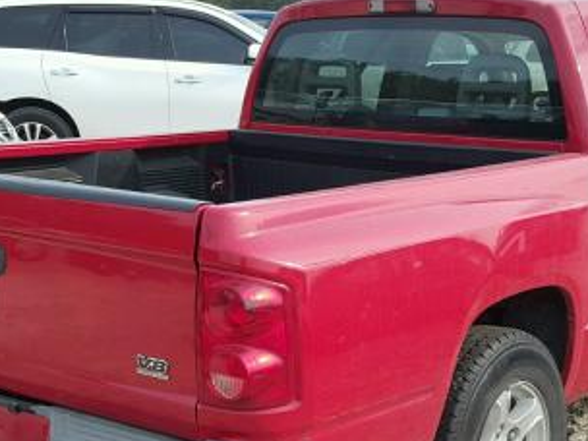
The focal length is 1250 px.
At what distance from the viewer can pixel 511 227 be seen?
3.65 m

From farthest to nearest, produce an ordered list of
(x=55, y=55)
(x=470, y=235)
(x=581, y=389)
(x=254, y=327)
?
(x=55, y=55) → (x=581, y=389) → (x=470, y=235) → (x=254, y=327)

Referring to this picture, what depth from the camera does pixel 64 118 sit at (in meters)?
10.9

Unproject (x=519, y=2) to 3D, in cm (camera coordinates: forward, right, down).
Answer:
(438, 79, -76)

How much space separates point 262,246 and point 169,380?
0.42m

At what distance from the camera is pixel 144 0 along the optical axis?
11.1m

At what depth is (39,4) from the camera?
433 inches

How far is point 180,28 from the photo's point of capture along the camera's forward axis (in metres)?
11.2

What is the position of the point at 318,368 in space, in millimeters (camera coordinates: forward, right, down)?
(3015, 58, 357)

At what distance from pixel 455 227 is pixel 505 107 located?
1.13 metres

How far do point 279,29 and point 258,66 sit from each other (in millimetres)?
181

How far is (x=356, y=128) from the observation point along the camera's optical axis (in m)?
4.92

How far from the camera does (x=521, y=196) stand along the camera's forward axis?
12.3 feet

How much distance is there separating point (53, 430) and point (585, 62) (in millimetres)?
2201

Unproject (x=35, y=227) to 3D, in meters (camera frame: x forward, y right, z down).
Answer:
(3.30, -0.67, 0.02)

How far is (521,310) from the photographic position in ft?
13.4

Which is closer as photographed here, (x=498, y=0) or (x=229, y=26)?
(x=498, y=0)

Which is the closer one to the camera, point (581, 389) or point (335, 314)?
point (335, 314)

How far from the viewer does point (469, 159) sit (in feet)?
14.7

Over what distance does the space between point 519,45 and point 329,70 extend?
36.4 inches

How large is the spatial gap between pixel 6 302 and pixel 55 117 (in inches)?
299

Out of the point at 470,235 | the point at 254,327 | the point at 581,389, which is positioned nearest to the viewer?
the point at 254,327

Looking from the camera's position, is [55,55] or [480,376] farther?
[55,55]
